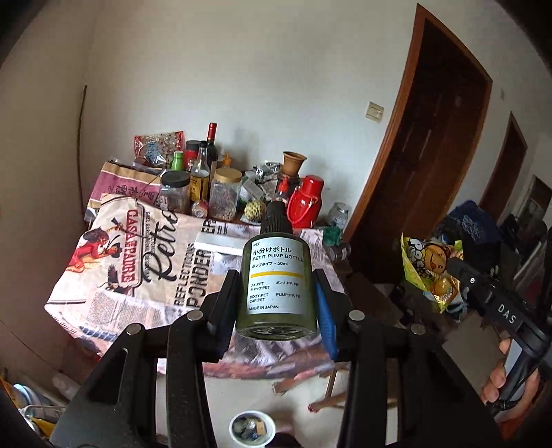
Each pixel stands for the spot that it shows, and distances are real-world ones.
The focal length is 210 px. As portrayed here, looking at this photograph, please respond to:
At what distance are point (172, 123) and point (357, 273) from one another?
114.0cm

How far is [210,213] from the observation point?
0.695m

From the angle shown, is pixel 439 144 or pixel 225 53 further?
pixel 439 144

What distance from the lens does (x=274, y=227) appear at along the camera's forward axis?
12.4 centimetres

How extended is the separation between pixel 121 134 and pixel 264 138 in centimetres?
67.4

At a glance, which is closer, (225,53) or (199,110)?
(225,53)

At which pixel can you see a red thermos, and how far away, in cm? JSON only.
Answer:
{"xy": [305, 202], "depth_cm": 66.0}

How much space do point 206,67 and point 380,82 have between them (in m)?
0.769

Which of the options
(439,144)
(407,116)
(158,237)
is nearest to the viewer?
(158,237)

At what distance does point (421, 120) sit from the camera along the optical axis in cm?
133.0

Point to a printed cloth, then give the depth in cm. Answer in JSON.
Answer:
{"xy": [145, 272], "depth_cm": 43.4}

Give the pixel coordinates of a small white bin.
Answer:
[252,429]

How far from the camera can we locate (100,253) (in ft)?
1.374

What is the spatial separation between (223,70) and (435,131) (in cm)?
159.7

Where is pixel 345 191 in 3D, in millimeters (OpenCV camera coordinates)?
(363, -159, 1070)

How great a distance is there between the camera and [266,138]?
0.865 m

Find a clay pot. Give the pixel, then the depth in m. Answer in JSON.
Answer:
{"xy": [293, 162], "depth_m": 0.697}

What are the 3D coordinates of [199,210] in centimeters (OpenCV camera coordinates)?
(-24.4, -3.8, 64.4)

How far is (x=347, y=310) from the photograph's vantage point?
0.263ft

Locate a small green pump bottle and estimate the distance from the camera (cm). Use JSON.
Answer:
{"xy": [276, 286], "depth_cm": 9.3}

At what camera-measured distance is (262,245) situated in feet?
0.356

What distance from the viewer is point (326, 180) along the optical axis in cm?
101.7
